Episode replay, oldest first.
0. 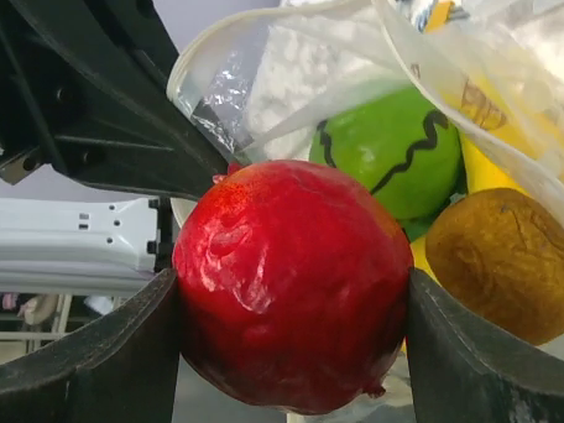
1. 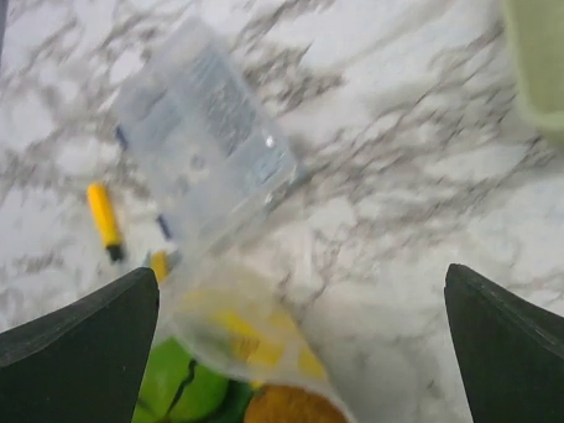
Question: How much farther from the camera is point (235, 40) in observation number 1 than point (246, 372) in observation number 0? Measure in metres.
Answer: 0.379 m

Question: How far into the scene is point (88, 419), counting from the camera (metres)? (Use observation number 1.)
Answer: 0.106 m

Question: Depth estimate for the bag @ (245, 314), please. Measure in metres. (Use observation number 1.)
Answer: 0.341 m

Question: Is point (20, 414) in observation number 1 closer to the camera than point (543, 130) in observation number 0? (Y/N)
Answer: Y

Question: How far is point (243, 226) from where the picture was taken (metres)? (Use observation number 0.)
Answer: 0.123 m

